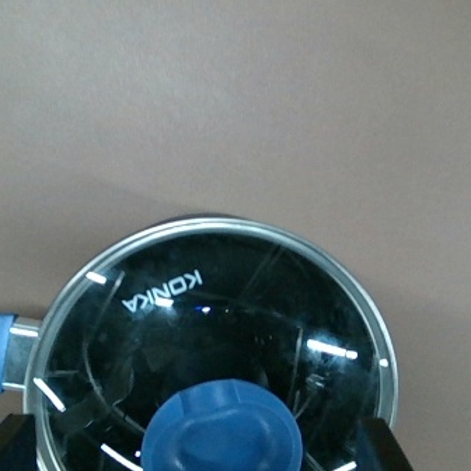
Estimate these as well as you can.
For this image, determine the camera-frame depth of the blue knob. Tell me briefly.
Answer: I'd estimate 0.204 m.
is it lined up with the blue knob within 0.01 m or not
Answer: nope
